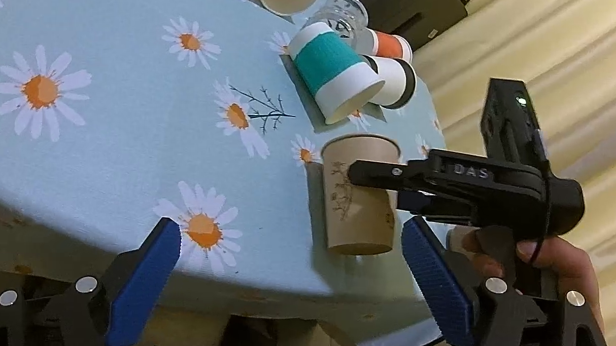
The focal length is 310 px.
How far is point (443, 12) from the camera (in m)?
1.169
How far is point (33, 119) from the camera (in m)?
0.131
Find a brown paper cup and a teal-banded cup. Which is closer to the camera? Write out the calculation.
Brown paper cup: pixel (361, 220), depth: about 22.0 cm
Teal-banded cup: pixel (341, 81), depth: about 29.0 cm
Depths: 22.0 < 29.0
Closer: brown paper cup
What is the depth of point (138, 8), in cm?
22.0
